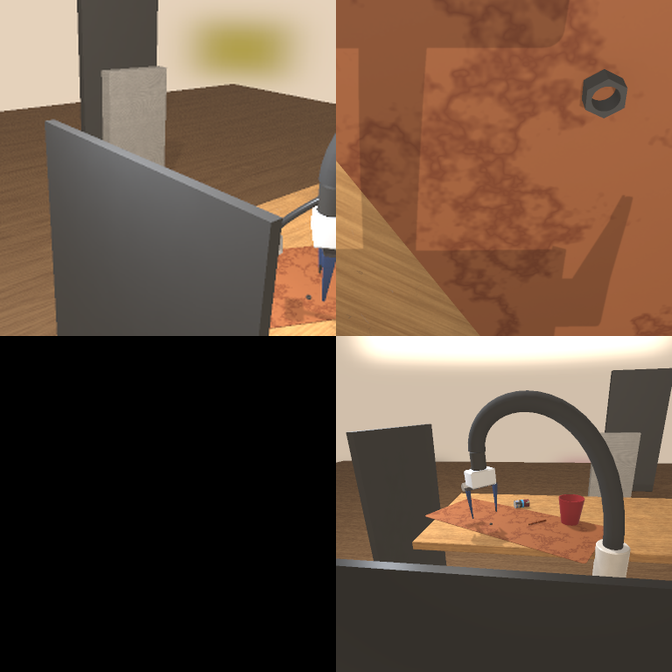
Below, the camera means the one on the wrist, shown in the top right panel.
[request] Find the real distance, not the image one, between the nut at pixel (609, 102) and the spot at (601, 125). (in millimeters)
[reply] Roughly 9 mm in a straight line.
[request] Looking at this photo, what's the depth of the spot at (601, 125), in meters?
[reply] About 0.148 m.
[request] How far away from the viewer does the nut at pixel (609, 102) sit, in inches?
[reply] Somewhere near 5.5 in.
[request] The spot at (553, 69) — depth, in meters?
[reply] 0.136 m, roughly.
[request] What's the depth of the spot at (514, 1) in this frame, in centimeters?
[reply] Roughly 12.5 cm from the viewpoint.
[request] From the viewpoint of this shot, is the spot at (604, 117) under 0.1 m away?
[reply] No.
